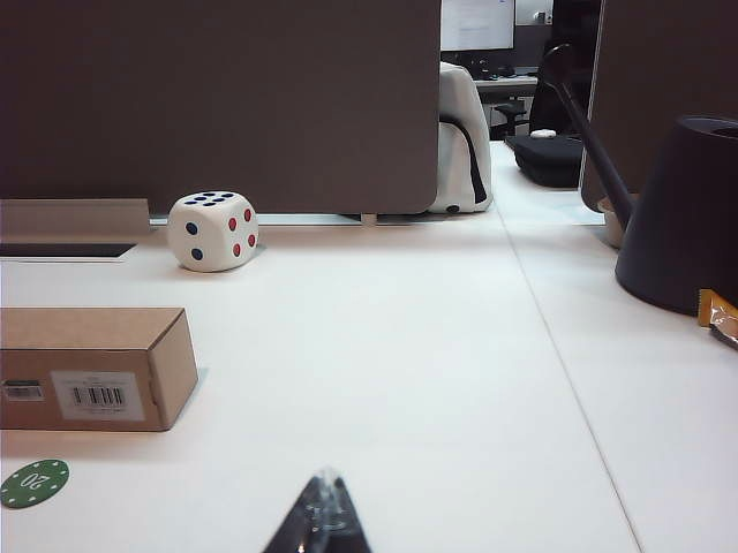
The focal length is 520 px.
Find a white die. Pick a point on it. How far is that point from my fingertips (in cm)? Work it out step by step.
Where the fingertips would meet: at (326, 478), depth ≈ 9.6 cm
White die: at (213, 225), depth ≈ 60.6 cm
Forward = object depth − fingertip depth = 60.6 − 9.6 = 51.0 cm
Right of the fingertips ≈ -17.8 cm
Down from the fingertips ≈ -9.5 cm
Straight-line distance = √(forward² + right² + down²) = √(51.0² + (-17.8)² + (-9.5)²) = 54.8 cm
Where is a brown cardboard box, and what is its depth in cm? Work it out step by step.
Location: (81, 368)
Edges: (98, 308), (98, 429)
Size in the image = 429 − 308 = 121 px
Physical size ≈ 8.9 cm
Depth = focal length × physical size / size in the image = 520 × 8.9 / 121 = 38.2 cm
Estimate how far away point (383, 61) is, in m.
0.676
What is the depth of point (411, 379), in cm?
41.9
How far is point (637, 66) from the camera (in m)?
0.651
